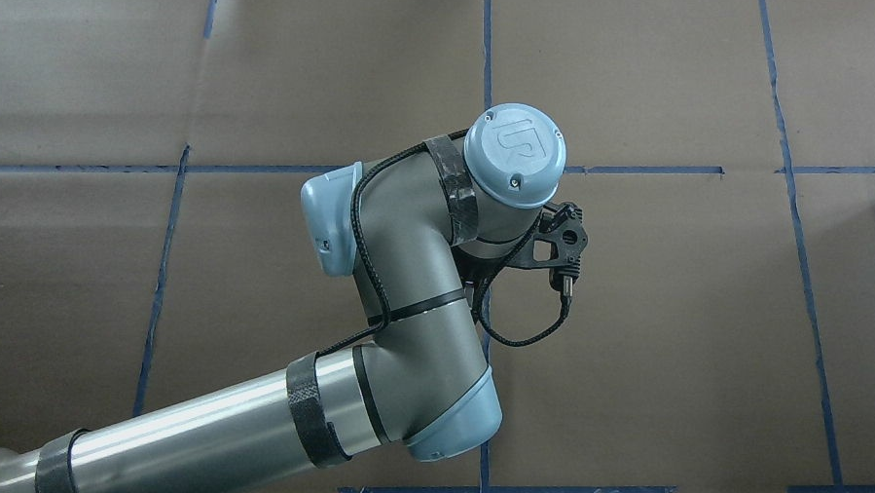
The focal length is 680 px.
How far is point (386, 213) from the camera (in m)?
0.478
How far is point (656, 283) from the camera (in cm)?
84.8
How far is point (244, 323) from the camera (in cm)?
82.3
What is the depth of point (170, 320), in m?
0.822
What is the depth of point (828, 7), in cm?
99.5
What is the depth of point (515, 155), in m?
0.487
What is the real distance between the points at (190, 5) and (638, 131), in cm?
66.7
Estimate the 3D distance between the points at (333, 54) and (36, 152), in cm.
40.8
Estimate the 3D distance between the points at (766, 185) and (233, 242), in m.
0.690
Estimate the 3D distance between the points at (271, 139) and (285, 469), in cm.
55.6
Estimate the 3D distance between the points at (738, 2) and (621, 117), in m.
0.265
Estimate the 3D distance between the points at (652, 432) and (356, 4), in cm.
71.4
